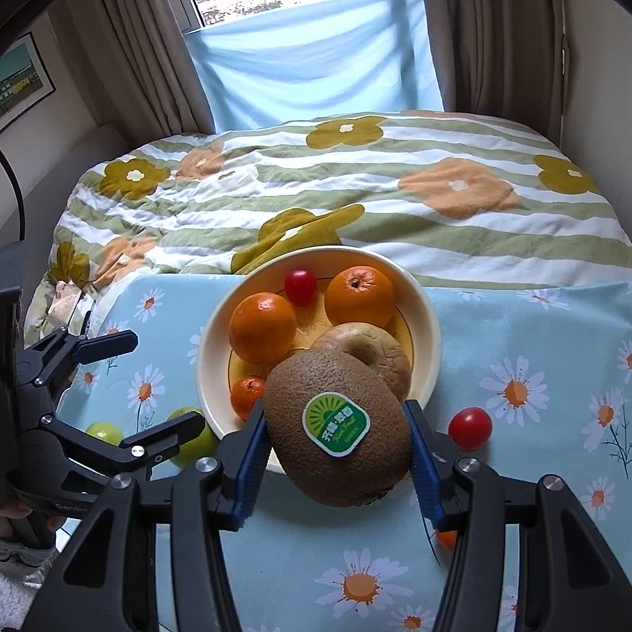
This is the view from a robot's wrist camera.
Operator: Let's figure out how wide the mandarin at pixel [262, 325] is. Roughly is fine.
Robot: Approx. 2 inches.
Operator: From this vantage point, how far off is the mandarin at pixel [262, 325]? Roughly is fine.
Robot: Approx. 9 inches.
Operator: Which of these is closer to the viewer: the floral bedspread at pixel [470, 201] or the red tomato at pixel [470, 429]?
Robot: The red tomato.
